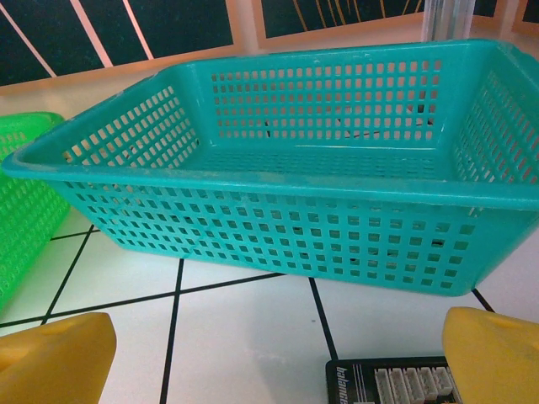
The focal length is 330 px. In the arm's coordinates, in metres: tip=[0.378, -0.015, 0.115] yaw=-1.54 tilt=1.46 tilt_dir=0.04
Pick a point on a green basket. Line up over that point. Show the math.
Green basket: pixel (32, 209)
Going straight down, the gripper lands: below the image
Error right in the image ≈ -0.222 m
Error up in the image ≈ 0.184 m
Image right, in the arm's axes = (cos(yaw), sin(yaw)) = (cos(-1.54), sin(-1.54)) = (0.031, -1.000)
Image up, in the arm's axes = (-sin(yaw), cos(yaw)) = (1.000, 0.031)
Move = error right × image right + error up × image up = -0.222 × (0.031, -1.000) + 0.184 × (1.000, 0.031) = (0.177, 0.228) m
New position = tip + move = (0.378, -0.015) + (0.177, 0.228) = (0.555, 0.213) m
Distance to move = √(0.177² + 0.228²) = 0.289 m
Already lined up (within 0.02 m)? 0.289 ≥ 0.02, so no
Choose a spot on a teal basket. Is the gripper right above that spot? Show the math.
Teal basket: pixel (376, 166)
Going straight down, the gripper lands: below the image
Error right in the image ≈ 0.097 m
Error up in the image ≈ 0.249 m
Image right, in the arm's axes = (cos(yaw), sin(yaw)) = (cos(-1.54), sin(-1.54)) = (0.031, -1.000)
Image up, in the arm's axes = (-sin(yaw), cos(yaw)) = (1.000, 0.031)
Move = error right × image right + error up × image up = 0.097 × (0.031, -1.000) + 0.249 × (1.000, 0.031) = (0.252, -0.089) m
New position = tip + move = (0.378, -0.015) + (0.252, -0.089) = (0.630, -0.104) m
Distance to move = √(0.252² + (-0.089)²) = 0.267 m
Lined up (within 0.02 m)? 0.267 ≥ 0.02, so no
